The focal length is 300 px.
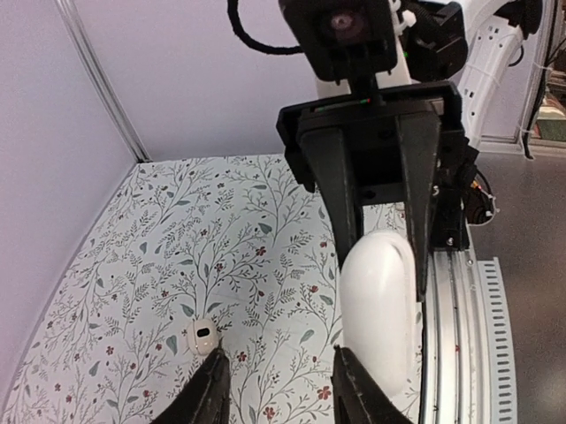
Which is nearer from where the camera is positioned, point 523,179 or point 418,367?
point 418,367

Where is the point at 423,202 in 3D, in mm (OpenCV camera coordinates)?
(58, -2, 113)

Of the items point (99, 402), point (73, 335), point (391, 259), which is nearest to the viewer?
point (391, 259)

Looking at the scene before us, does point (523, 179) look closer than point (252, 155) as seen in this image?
Yes

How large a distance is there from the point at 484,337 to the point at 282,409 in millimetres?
281

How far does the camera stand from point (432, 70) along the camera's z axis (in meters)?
0.204

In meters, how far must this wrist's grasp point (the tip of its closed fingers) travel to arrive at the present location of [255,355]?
0.322

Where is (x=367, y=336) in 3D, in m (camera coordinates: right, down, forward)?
(0.029, 0.043, 0.093)

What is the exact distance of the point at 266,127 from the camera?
694 mm

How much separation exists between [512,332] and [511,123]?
476 millimetres

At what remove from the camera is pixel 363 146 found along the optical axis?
147mm

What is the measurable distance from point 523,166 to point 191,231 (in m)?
0.702

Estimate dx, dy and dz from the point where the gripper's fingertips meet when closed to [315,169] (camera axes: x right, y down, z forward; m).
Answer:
(0.015, -0.069, 0.041)

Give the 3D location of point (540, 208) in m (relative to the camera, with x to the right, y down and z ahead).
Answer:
(0.488, 0.000, 0.420)

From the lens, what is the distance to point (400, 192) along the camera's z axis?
0.169 m

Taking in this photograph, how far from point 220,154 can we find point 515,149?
28.95 inches

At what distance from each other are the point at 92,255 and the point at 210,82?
1.545ft

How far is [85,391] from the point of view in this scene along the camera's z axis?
1.183 ft

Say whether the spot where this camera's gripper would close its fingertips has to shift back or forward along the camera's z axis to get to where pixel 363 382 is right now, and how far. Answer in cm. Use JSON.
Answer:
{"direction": "back", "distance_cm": 2.5}

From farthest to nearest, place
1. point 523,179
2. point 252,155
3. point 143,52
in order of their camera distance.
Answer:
point 252,155
point 143,52
point 523,179

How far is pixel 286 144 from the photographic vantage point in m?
0.170

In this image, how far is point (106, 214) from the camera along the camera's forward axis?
0.663 m

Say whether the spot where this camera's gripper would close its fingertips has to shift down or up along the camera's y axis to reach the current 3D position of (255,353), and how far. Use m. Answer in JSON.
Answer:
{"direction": "down", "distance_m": 0.147}

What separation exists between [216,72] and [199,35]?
9.4cm

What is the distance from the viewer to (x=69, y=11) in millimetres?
505

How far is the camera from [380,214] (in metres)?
0.499

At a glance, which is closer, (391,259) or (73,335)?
(391,259)
